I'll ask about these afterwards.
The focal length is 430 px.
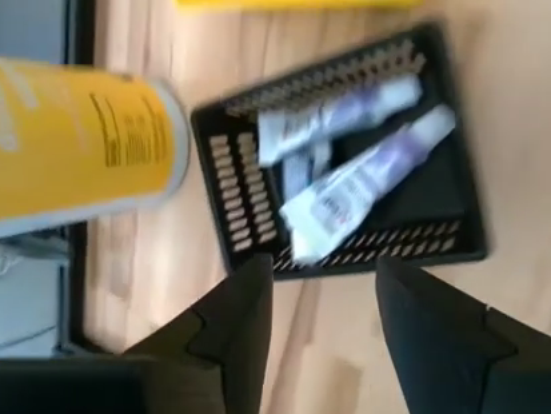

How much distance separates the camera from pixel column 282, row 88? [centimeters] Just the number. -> 24.4
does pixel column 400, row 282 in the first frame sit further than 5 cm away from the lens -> Yep
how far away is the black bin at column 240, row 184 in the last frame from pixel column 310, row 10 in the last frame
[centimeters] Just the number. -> 12.0
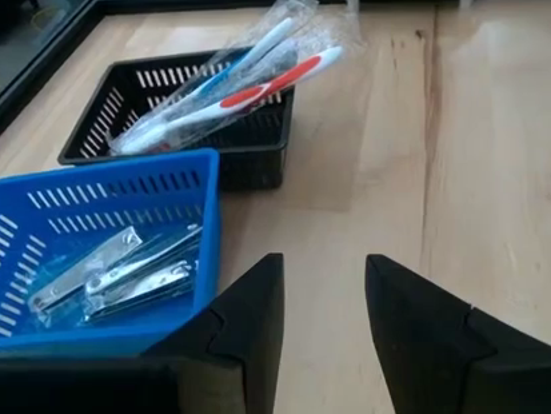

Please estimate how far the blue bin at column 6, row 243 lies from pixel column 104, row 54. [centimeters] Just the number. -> 27.2
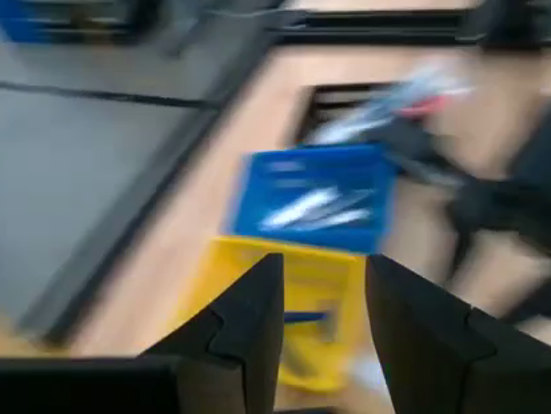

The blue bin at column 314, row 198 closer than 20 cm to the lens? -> Nope
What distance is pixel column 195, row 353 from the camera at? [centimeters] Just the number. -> 6.1
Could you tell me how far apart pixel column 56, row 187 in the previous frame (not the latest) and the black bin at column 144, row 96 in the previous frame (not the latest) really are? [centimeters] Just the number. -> 11.8
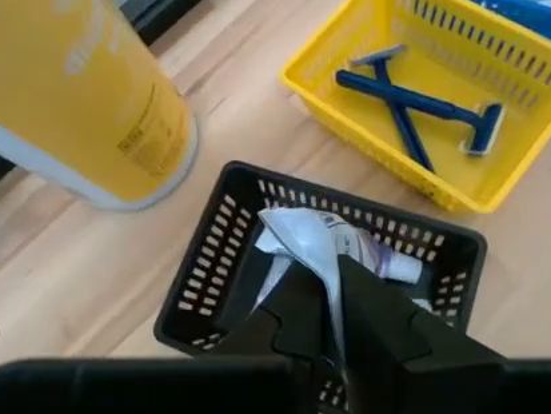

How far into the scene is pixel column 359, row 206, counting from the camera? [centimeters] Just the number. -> 24.3
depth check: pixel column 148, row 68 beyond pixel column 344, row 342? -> Yep
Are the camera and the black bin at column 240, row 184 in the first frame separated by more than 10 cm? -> Yep
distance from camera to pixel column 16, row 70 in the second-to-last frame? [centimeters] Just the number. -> 320.1
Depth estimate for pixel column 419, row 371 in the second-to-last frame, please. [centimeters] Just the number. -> 7.3
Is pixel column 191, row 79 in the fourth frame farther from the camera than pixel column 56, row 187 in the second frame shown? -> Yep
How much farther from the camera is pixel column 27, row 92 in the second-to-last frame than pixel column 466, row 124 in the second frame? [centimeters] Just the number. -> 261.9
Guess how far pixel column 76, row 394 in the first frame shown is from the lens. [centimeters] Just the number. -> 3.6
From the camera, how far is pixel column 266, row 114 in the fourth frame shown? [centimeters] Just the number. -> 33.2
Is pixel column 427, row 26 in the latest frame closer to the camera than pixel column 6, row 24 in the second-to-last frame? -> Yep
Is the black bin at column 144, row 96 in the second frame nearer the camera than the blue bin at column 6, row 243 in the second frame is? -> Nope
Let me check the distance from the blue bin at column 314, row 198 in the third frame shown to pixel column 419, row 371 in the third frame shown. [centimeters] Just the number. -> 40.6
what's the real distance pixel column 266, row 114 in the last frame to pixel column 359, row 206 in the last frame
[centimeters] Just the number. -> 12.7
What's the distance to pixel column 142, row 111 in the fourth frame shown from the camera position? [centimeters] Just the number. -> 25.4
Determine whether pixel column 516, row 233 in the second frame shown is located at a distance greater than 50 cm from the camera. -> Nope
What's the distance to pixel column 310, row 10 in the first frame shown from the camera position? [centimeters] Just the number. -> 27.3
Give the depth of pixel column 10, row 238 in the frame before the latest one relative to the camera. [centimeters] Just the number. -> 199.1
